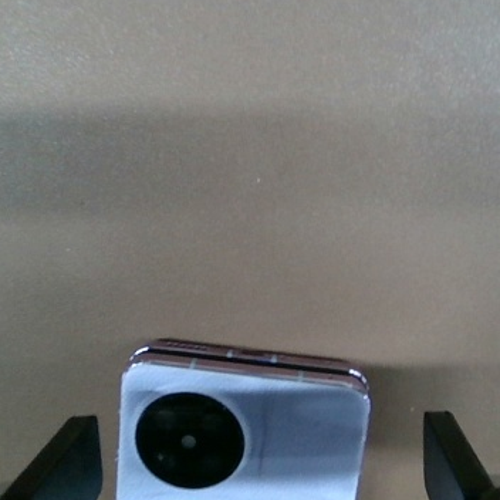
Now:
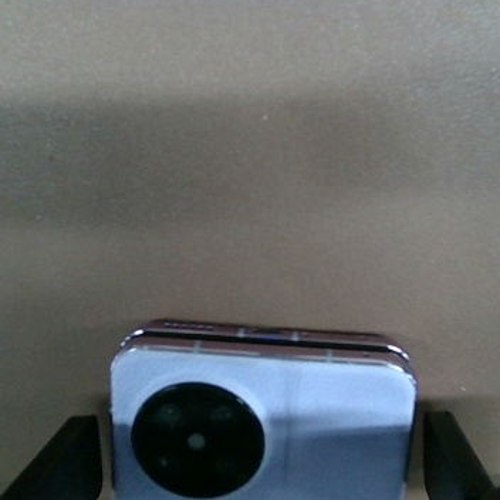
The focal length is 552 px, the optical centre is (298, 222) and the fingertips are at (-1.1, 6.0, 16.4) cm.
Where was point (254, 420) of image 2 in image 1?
[237, 425]
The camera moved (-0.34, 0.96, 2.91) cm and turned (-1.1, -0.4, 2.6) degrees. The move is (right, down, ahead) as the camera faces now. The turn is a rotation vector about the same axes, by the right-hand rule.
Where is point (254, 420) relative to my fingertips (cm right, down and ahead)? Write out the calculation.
In image 1: (237, 425)
Lens distortion: small
Corrected for the turn = (237, 425) rotated by (1.1, 0.4, -2.6) degrees = (250, 415)
Disparity in y = 415 - 420 = -5 px, too small to triangulate
Depth ≈ 12.6 cm
Right of the camera = (x - centre x) × depth / focal length = (254 - 298) × 12.6 / 552 = -1.0 cm
Down from the camera = (y - centre y) × depth / focal length = (420 - 222) × 12.6 / 552 = 4.5 cm
Offset = (right, down, depth) - fingertips = (-1.0, 4.5, 12.6) - (-1.1, 6.0, 16.4) = (0.1, -1.5, -3.8) cm
Between the fingers? no
